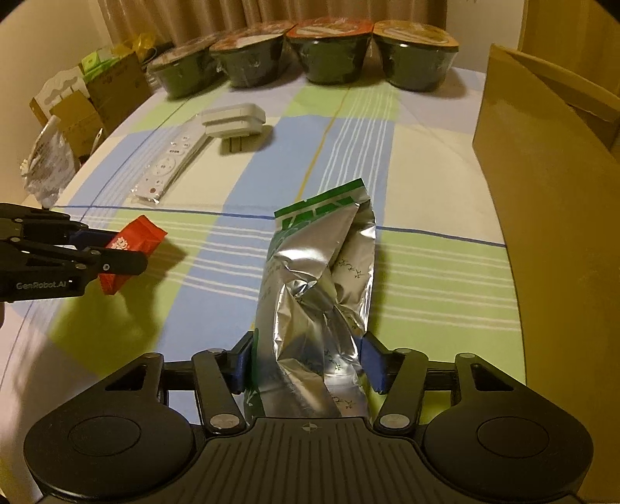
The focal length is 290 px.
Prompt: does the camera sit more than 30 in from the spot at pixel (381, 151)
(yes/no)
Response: No.

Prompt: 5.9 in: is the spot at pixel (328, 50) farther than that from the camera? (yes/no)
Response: Yes.

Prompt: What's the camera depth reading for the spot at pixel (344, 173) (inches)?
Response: Roughly 10.3 in.

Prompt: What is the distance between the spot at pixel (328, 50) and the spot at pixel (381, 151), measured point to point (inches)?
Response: Roughly 7.6 in.

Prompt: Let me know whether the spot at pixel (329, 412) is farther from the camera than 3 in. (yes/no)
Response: Yes.

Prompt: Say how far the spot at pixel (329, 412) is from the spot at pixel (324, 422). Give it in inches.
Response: Roughly 2.0 in.

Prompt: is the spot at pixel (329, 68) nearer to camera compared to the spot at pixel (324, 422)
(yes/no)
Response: No.

